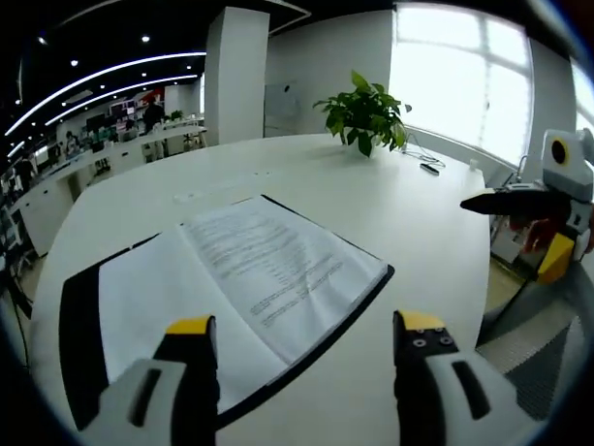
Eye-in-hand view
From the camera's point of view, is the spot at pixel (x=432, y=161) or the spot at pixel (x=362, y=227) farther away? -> the spot at pixel (x=432, y=161)
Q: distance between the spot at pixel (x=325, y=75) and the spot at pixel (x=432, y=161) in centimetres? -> 226.0 cm
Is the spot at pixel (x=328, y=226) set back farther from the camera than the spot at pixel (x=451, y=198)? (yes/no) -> no
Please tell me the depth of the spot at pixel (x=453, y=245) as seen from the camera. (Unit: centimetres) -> 31.1 cm
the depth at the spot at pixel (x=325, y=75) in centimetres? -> 235.2 cm
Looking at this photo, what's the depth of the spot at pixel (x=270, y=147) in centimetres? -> 88.7 cm
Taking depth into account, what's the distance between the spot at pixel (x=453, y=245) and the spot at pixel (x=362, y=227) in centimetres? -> 19.3 cm
